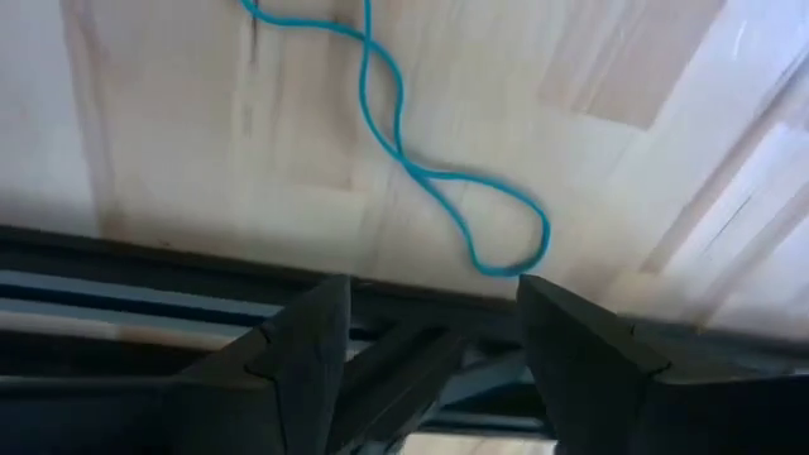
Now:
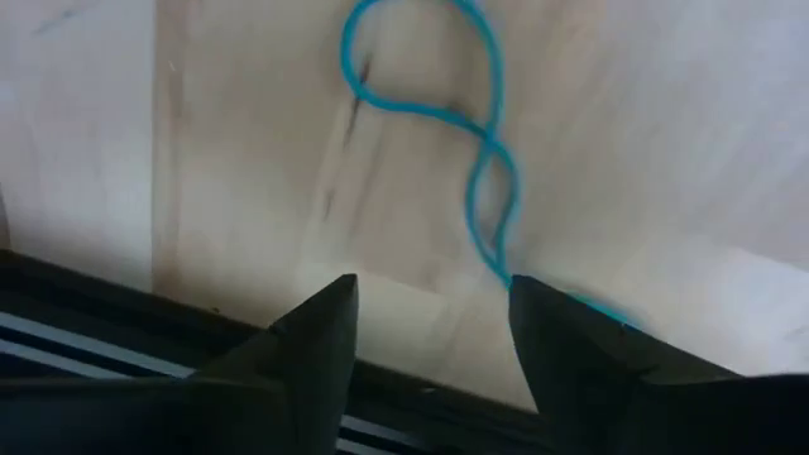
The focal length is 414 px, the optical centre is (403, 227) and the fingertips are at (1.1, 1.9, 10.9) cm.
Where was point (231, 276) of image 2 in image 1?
[173, 212]
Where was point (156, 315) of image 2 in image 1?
[113, 254]
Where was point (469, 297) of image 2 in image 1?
[385, 188]
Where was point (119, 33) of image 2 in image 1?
out of view
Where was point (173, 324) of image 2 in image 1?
[127, 262]
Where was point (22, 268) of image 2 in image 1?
out of view
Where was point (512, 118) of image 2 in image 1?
[383, 19]
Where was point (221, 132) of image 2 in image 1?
[139, 66]
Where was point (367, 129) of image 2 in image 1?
[268, 47]
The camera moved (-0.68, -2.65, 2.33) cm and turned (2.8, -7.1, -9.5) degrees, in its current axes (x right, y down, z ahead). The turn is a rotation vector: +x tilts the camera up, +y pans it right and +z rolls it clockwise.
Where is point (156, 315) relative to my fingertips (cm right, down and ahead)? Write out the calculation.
In image 1: (113, 254)
Lens distortion: small
Corrected for the turn = (113, 254) rotated by (-2.8, 7.1, 9.5) degrees = (181, 231)
Shift in y = 231 - 315 = -84 px
Pixels from centre = 231 - 227 = 4 px
Depth = (focal length * move down - pixels from centre * move ahead) / shift = (414 * (-2.65) - 4 * 2.33) / (-84) = (-1097.1 - 9.32) / (-84) = -1106.42 / (-84) = 13.2 cm
Right of the camera = (x - centre x) * depth / focal length = (156 - 403) * 13.2 / 414 = -7.9 cm
Down from the camera = (y - centre y) * depth / focal length = (315 - 227) * 13.2 / 414 = 2.8 cm
From the fingertips = (right, down, depth) - fingertips = (-7.9, 2.8, 13.2) - (1.1, 1.9, 10.9) = (-9.0, 0.9, 2.3) cm
Is that point where the fingertips would close? no
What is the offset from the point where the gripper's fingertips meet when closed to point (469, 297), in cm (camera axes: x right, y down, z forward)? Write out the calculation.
In image 1: (385, 188)
Lens distortion: small
Corrected for the turn = (385, 188) rotated by (-2.8, 7.1, 9.5) degrees = (441, 210)
Shift in y = 210 - 297 = -87 px
Pixels from centre = 210 - 227 = -17 px
Depth = (focal length * move down - pixels from centre * move ahead) / shift = (414 * (-2.65) - (-17) * 2.33) / (-87) = (-1097.1 - (-39.61)) / (-87) = -1057.49 / (-87) = 12.2 cm
Right of the camera = (x - centre x) * depth / focal length = (469 - 403) * 12.2 / 414 = 1.9 cm
Down from the camera = (y - centre y) * depth / focal length = (297 - 227) * 12.2 / 414 = 2.1 cm
From the fingertips = (right, down, depth) - fingertips = (1.9, 2.1, 12.2) - (1.1, 1.9, 10.9) = (0.8, 0.2, 1.3) cm
Is that point where the fingertips would close? maybe
